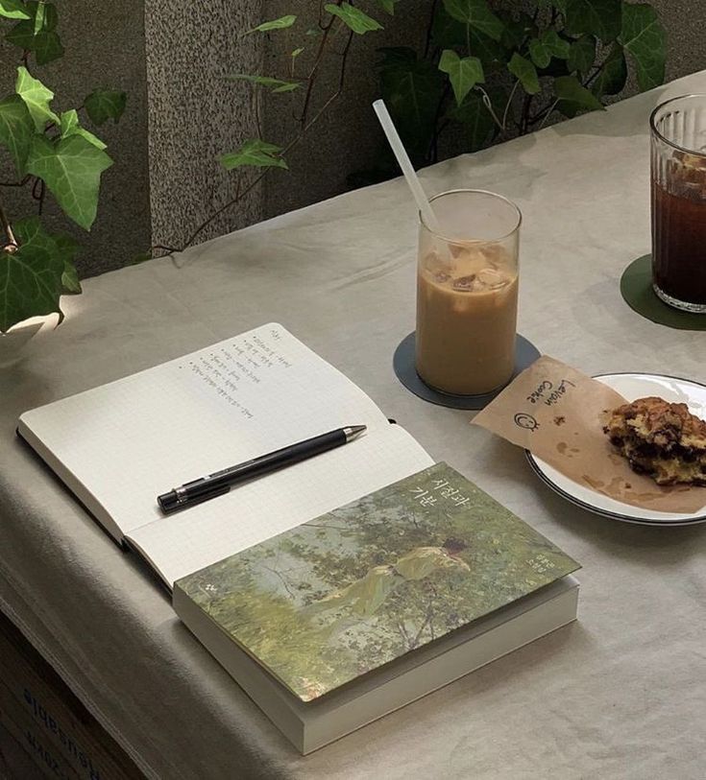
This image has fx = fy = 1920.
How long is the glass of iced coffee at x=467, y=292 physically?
~0.14 m.
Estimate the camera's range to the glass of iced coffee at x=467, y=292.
~1.28 m.
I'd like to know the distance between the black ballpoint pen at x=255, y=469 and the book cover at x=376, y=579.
~0.14 m.
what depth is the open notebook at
~1.25 m.
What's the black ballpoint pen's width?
~0.01 m.
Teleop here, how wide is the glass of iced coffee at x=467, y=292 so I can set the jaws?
~0.07 m.
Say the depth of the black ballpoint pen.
~1.22 m.
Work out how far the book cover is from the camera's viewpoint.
~1.11 m.
